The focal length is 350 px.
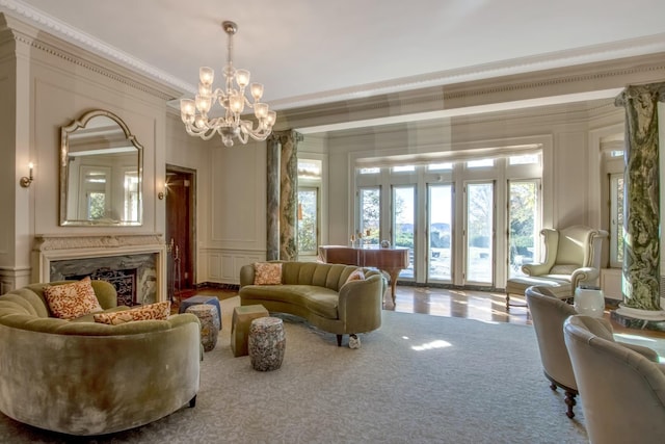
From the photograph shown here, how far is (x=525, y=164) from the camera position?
6.73 meters

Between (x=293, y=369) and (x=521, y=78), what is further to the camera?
(x=521, y=78)

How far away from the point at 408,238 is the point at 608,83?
4343mm

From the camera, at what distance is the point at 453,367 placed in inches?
130

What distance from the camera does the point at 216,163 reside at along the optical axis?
751cm

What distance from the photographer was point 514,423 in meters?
2.37

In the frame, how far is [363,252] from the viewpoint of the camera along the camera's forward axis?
583cm

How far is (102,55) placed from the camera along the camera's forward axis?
439cm

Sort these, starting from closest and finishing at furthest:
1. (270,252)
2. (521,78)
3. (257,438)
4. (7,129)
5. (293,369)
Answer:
(257,438) → (293,369) → (7,129) → (521,78) → (270,252)

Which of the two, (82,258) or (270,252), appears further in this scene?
(270,252)

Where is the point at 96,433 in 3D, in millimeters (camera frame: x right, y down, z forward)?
(-1395, 1245, 2070)

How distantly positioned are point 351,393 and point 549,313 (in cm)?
160

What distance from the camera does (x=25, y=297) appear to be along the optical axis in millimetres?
3041

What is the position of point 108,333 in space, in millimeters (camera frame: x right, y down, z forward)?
(-1320, 655, 2068)

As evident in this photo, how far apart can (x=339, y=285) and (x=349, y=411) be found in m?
2.32

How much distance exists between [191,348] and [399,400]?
158cm

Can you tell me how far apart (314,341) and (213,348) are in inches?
42.8

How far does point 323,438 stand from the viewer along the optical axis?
2.20 meters

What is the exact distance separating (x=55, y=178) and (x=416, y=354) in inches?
180

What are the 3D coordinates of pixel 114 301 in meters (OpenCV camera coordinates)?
(-2.35, 0.85, 3.79)

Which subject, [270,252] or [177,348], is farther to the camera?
[270,252]

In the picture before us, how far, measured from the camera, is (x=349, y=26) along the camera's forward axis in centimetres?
370

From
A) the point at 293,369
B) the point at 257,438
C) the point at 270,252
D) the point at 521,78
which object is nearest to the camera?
the point at 257,438
